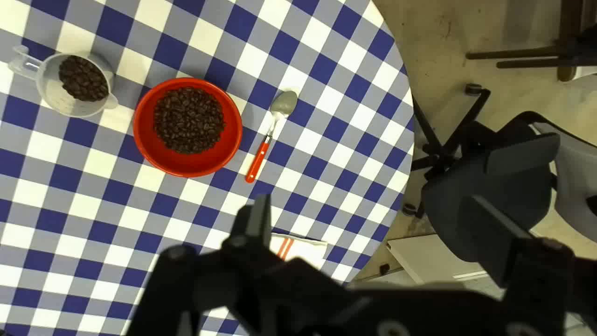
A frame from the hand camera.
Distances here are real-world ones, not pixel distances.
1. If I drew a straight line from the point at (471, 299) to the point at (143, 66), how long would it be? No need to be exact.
22 in
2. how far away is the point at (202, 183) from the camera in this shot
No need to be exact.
25 in
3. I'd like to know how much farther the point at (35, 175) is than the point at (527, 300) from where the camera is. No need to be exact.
18 in
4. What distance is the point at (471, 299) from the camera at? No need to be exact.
4 in
